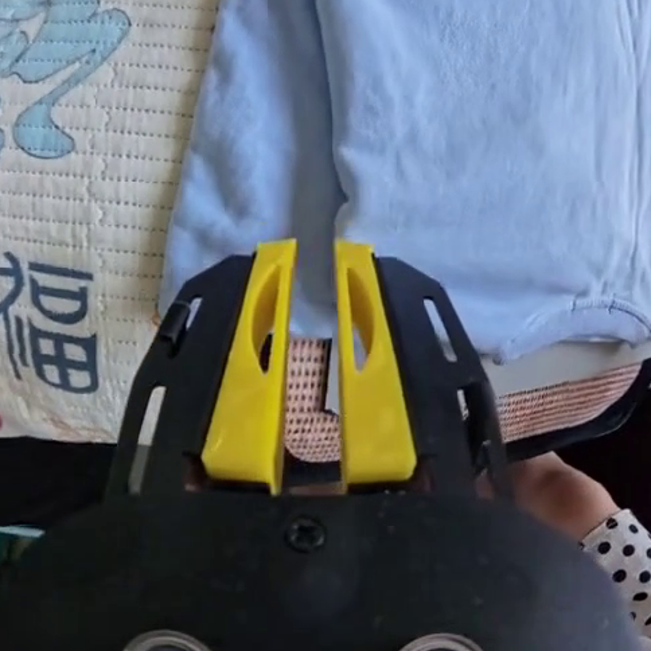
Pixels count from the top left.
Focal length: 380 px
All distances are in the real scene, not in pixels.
The vector from the spot at (x=195, y=191) to the spot at (x=261, y=171) has a length of 54 millimeters.
Looking through the camera, the spot at (x=530, y=27) is about 253 millimeters away.
Measured point to point, the spot at (x=530, y=27) and the spot at (x=503, y=280) are 255 millimeters apart.
